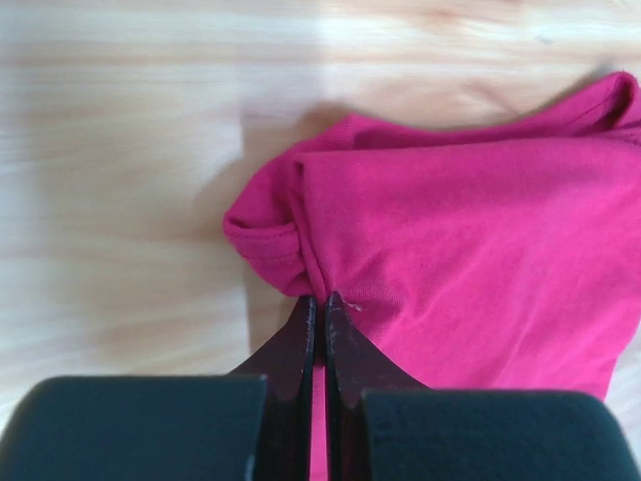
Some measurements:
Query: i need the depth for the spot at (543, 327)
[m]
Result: Close to 0.234 metres.
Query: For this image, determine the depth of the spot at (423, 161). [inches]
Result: 6.2 inches from the camera.
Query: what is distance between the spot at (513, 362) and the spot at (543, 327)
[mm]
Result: roughly 27 millimetres
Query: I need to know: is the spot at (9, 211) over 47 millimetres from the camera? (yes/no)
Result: yes
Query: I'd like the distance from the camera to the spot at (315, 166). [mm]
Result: I'd estimate 142 millimetres.
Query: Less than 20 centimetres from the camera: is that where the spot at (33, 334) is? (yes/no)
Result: yes
